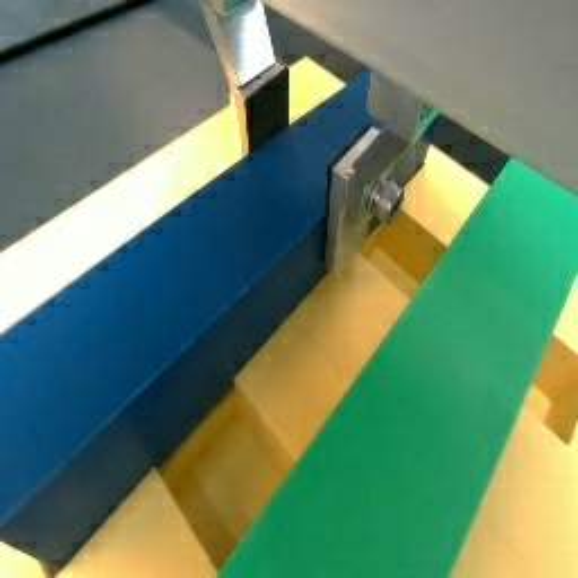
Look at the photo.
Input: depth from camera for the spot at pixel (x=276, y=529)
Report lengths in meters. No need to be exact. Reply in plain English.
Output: 0.08 m or so.
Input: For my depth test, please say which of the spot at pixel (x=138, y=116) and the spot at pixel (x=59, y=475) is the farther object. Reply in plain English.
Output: Farther: the spot at pixel (x=138, y=116)
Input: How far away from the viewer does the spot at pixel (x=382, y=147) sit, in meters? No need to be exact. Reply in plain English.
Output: About 0.11 m from the camera.
